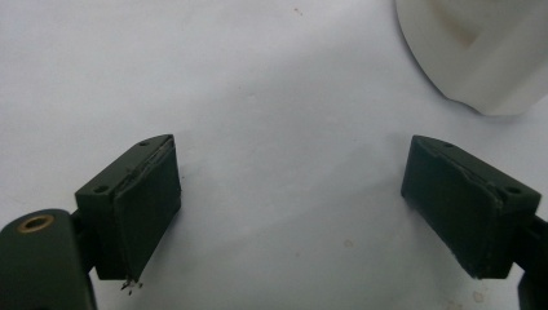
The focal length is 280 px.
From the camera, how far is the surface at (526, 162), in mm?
108 millimetres
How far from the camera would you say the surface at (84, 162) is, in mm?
108 millimetres
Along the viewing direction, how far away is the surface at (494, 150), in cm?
11.0 centimetres
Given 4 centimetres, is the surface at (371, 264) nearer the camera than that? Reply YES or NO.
NO
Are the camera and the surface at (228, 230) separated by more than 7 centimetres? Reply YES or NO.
YES
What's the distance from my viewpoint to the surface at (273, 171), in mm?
107 millimetres
